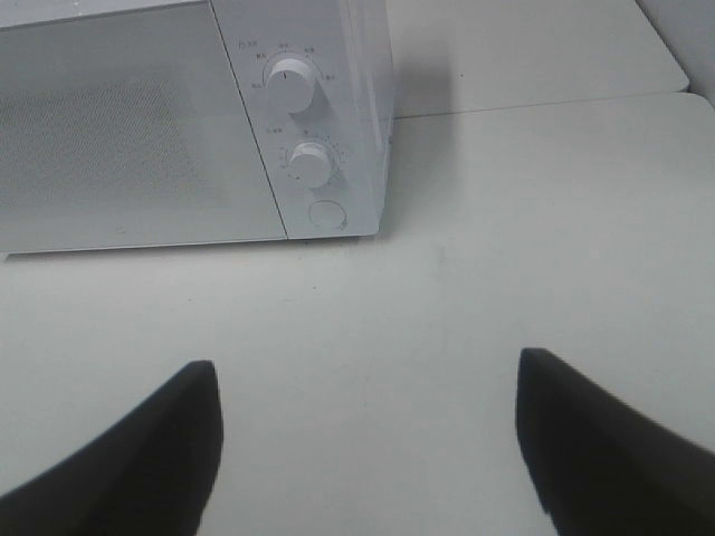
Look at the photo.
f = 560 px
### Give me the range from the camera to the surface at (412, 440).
40.4 cm

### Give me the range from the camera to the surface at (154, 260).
57.4 cm

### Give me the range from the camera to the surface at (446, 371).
44.1 cm

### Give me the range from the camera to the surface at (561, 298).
48.1 cm

